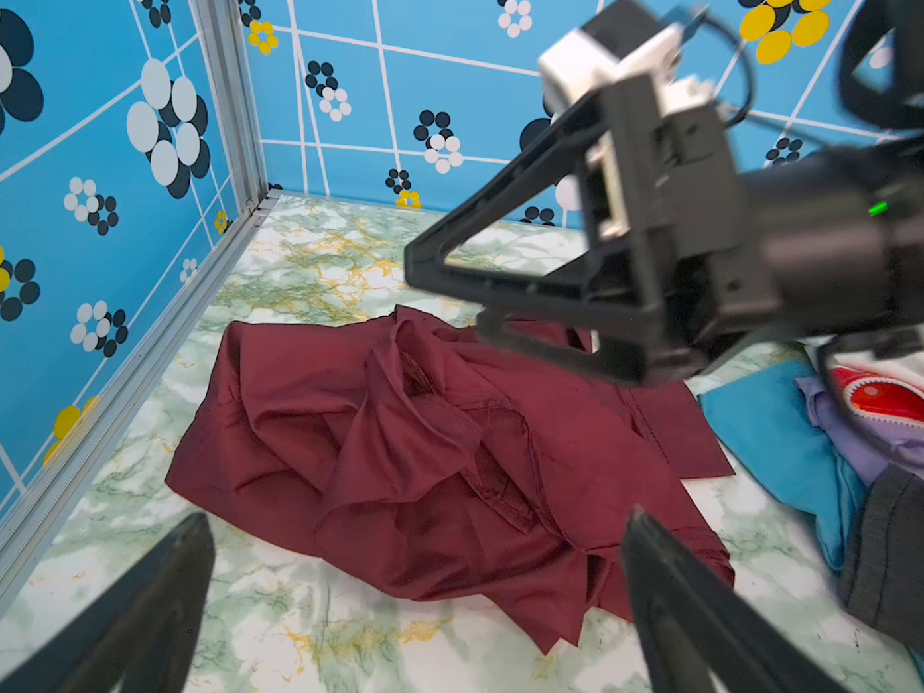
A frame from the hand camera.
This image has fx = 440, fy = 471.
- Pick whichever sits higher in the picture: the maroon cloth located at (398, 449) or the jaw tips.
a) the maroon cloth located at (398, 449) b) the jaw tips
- a) the maroon cloth located at (398, 449)
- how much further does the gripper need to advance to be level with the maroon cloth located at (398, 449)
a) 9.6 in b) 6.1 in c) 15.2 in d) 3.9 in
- b) 6.1 in
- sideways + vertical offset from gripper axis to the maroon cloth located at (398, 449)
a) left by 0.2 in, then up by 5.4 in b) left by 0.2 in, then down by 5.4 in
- b) left by 0.2 in, then down by 5.4 in
